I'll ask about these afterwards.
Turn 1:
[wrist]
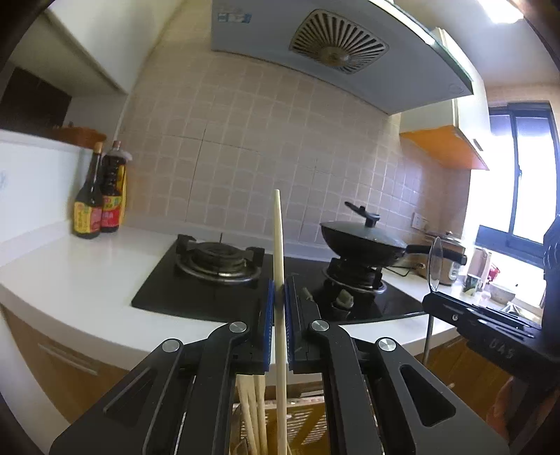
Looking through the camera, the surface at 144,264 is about 0.424 m away.
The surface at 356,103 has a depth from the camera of 0.829 m.
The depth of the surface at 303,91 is 0.761 m.
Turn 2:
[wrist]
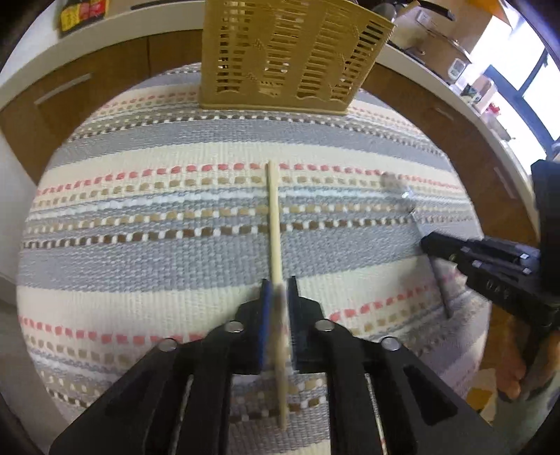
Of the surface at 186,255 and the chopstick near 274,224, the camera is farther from the chopstick near 274,224.
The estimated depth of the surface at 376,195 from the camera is 0.195 m.
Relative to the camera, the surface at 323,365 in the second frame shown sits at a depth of 0.068 m.
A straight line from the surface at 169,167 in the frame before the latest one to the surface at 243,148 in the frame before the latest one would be 0.284 m long.
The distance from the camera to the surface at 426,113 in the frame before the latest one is 0.743 m.
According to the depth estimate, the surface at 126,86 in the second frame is 0.234 m from the camera.
